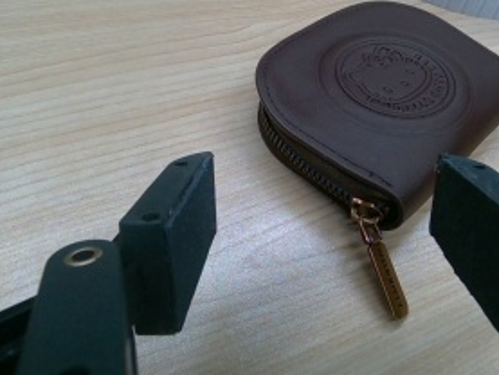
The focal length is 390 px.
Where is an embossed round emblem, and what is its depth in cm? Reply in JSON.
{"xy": [393, 76], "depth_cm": 15.9}
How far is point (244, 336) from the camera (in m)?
0.118
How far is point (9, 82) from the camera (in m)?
0.172
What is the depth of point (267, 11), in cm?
22.9
